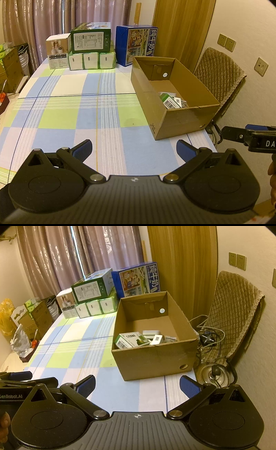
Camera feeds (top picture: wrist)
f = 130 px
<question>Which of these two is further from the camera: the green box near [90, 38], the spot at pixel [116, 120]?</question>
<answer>the green box near [90, 38]</answer>
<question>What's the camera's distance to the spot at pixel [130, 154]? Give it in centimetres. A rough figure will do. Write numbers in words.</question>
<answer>thirty-five centimetres</answer>
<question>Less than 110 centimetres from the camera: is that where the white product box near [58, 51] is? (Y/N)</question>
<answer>Y</answer>
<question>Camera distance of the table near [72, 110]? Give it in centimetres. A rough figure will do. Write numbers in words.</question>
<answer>forty-four centimetres</answer>
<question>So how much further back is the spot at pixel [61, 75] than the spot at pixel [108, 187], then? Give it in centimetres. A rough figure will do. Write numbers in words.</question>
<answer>fifty-four centimetres</answer>
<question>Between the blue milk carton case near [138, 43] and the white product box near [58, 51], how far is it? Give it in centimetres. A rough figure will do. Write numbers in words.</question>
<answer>forty-five centimetres</answer>
